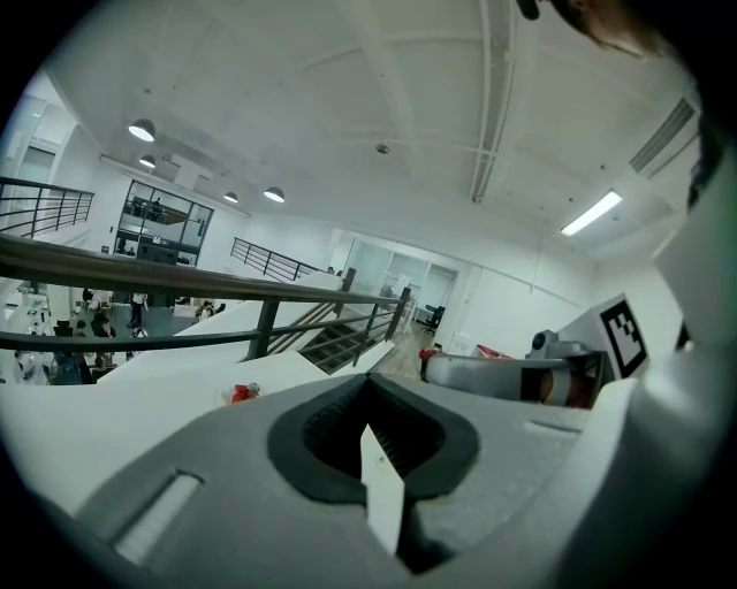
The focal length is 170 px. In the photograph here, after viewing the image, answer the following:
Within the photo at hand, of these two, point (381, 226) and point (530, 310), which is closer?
point (530, 310)

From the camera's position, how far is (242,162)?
3832 mm

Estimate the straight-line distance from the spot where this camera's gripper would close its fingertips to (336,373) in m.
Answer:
1.77

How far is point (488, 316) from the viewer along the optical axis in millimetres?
2924

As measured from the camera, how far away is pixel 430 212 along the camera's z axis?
3.46 m

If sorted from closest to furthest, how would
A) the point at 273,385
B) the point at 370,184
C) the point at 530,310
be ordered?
the point at 273,385
the point at 530,310
the point at 370,184

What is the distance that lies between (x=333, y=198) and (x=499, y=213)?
4.04m

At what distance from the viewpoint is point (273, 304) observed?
0.69 metres

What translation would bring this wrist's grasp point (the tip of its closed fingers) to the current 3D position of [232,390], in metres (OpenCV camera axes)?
(-0.379, 0.220, 0.251)

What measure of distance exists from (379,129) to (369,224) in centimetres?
203.7

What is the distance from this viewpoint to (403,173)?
337.4 cm

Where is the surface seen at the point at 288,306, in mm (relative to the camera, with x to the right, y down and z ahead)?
(-1386, 277, 2837)

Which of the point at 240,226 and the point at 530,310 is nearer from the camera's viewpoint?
the point at 530,310

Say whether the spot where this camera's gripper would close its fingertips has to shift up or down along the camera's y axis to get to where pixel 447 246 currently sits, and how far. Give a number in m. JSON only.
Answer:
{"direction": "up", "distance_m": 0.953}

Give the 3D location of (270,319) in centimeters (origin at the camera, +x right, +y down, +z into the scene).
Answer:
(-43.0, 12.5, 69.3)

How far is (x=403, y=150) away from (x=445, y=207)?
4.795 ft

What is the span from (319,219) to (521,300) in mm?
5129

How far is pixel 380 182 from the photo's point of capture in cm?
386.6

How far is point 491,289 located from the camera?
9.683 feet

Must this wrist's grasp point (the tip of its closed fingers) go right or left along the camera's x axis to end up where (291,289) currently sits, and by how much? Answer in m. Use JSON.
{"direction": "left", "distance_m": 0.355}

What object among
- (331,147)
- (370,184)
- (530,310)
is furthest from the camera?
(370,184)

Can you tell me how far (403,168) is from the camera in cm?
321.5

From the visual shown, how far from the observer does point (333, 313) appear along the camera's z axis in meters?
4.14

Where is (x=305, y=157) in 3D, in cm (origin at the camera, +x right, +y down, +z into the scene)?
(-162.4, -347.0, 369.0)

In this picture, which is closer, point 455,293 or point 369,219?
point 369,219

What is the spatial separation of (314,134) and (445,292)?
6981 millimetres

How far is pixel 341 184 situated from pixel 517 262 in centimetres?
460.3
